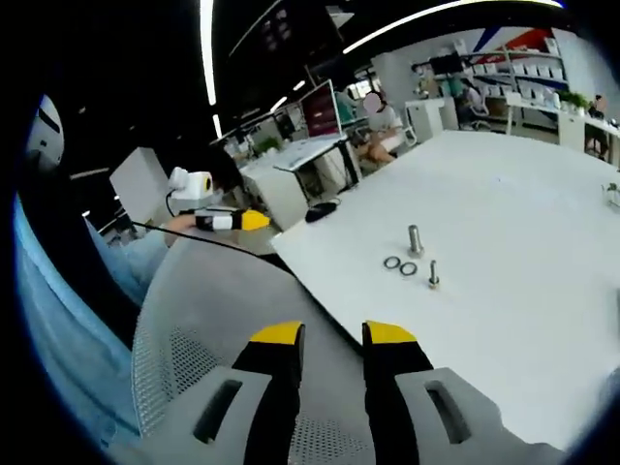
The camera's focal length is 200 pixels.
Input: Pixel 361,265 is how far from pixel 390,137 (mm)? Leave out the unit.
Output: 2376
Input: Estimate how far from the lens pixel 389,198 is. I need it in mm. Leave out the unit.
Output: 596
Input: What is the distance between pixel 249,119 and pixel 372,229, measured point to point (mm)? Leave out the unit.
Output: 5307
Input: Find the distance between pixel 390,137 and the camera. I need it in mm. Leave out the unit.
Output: 2283
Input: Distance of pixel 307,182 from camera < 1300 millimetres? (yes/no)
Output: No.
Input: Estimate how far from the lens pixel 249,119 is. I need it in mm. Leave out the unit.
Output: 4440
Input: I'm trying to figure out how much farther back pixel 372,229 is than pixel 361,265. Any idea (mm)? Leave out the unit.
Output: 87
